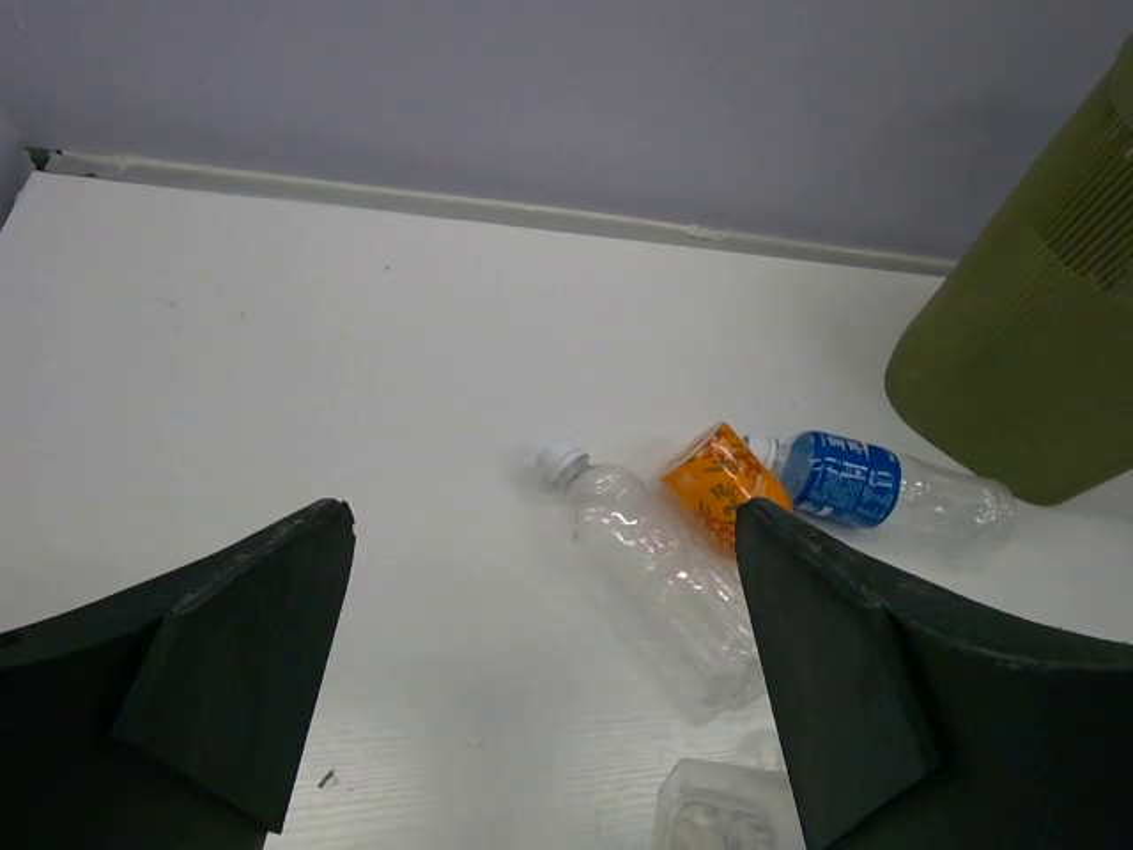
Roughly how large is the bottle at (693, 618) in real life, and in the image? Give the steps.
Real size: about 18.3 cm
Endpoints: (596, 463), (746, 704)
Size in the image = sqrt((746 - 596)^2 + (704 - 463)^2) = 284 px
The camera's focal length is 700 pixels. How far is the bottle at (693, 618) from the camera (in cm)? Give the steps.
Distance = focal length * real size / size in the image = 700 * 18.3 / 284 = 45.1 cm
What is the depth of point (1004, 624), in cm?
8.2
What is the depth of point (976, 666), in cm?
6.5
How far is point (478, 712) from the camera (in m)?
0.41
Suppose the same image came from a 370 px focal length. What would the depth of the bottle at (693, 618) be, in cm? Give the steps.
Distance = focal length * real size / size in the image = 370 * 18.3 / 284 = 23.8 cm
